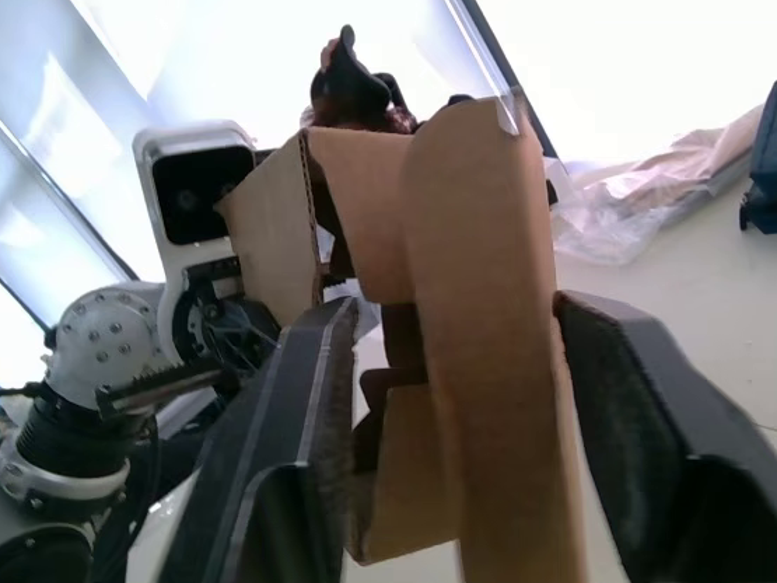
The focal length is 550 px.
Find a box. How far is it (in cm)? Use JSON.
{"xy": [436, 216], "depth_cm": 9.3}
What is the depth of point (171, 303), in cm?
22.6
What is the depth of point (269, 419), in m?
0.064
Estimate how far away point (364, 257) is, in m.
0.115
